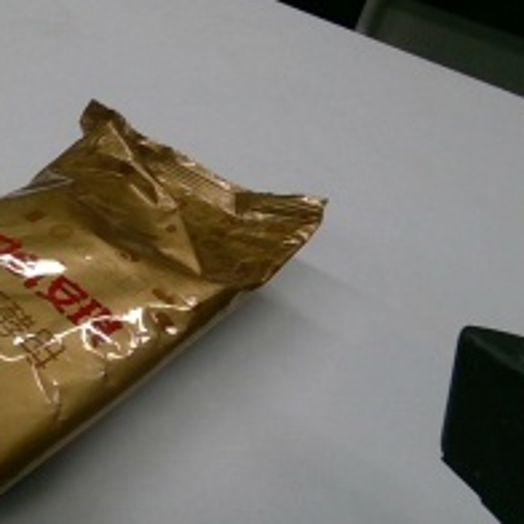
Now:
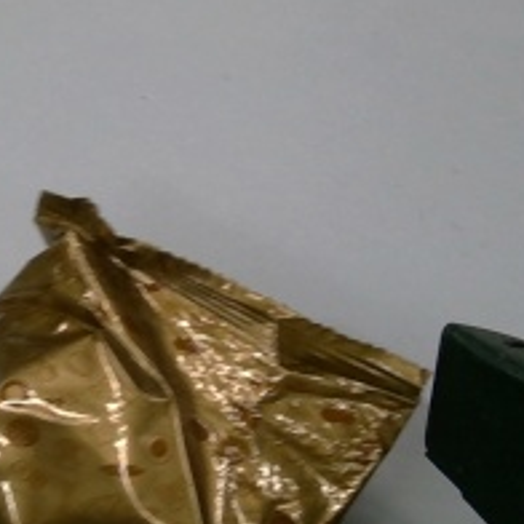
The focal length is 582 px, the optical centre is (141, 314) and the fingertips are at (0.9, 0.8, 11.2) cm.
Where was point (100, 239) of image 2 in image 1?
[128, 132]
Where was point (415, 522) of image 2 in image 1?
[297, 309]
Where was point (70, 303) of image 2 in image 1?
[111, 161]
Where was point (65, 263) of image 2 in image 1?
[108, 136]
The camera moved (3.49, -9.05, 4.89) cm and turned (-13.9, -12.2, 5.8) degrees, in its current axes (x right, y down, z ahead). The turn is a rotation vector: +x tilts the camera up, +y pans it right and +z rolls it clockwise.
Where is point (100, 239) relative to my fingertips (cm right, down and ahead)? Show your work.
Same point in image 1: (128, 132)
Lens distortion: small
Corrected for the turn = (128, 132) rotated by (13.9, 12.2, -5.8) degrees = (231, -48)
Parallax in y = -48 − 239 = -287 px
Pixels from centre = -48 − 314 = -362 px
Depth = (focal length × move down − pixels from centre × move ahead) ÷ parallax = (582 × (-9.05) − (-362) × 4.89) ÷ (-287) = (-5267.1 − (-1770.18)) ÷ (-287) = -3496.92 ÷ (-287) = 12.2 cm
Right of the camera = (x − centre x) × depth ÷ focal length = (100 − 141) × 12.2 ÷ 582 = -0.9 cm
Down from the camera = (y − centre y) × depth ÷ focal length = (239 − 314) × 12.2 ÷ 582 = -1.6 cm
Offset = (right, down, depth) − fingertips = (-0.9, -1.6, 12.2) − (0.9, 0.8, 11.2) = (-1.8, -2.4, 1.0) cm
Between the fingers? no
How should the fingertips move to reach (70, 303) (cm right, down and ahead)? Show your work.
Same point in image 1: (111, 161)
Lens distortion: small
Corrected for the turn = (111, 161) rotated by (13.9, 12.2, -5.8) degrees = (215, -9)
Parallax in y = -9 − 303 = -312 px
Pixels from centre = -9 − 314 = -323 px
Depth = (focal length × move down − pixels from centre × move ahead) ÷ parallax = (582 × (-9.05) − (-323) × 4.89) ÷ (-312) = (-5267.1 − (-1579.47)) ÷ (-312) = -3687.63 ÷ (-312) = 11.8 cm
Right of the camera = (x − centre x) × depth ÷ focal length = (70 − 141) × 11.8 ÷ 582 = -1.4 cm
Down from the camera = (y − centre y) × depth ÷ focal length = (303 − 314) × 11.8 ÷ 582 = -0.2 cm
Offset = (right, down, depth) − fingertips = (-1.4, -0.2, 11.8) − (0.9, 0.8, 11.2) = (-2.3, -1.0, 0.6) cm
Between the fingers? maybe
